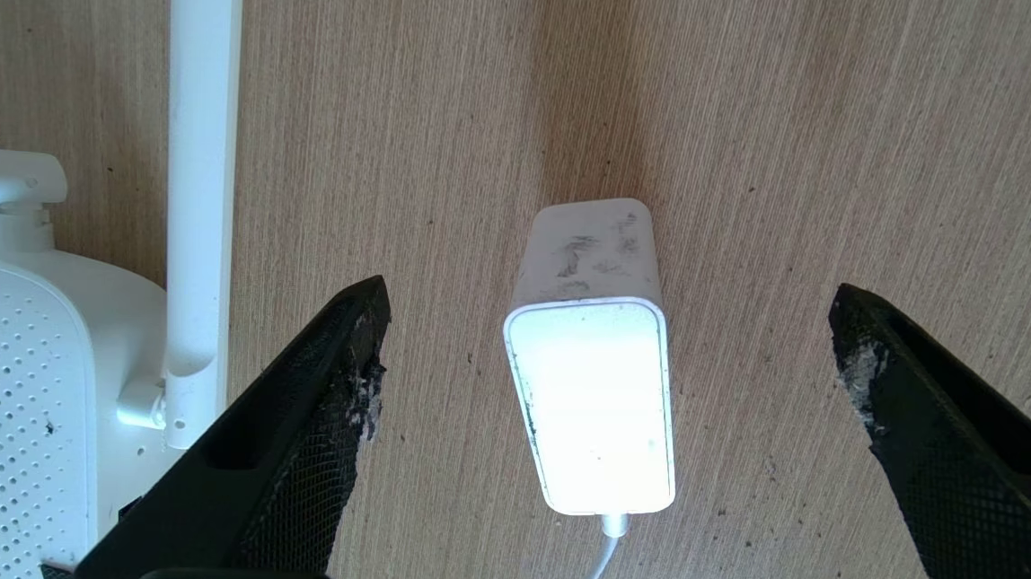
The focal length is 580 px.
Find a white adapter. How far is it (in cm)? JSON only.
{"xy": [586, 348], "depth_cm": 10.5}
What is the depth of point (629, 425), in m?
0.11
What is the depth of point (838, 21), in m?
0.13
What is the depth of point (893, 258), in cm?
14.4
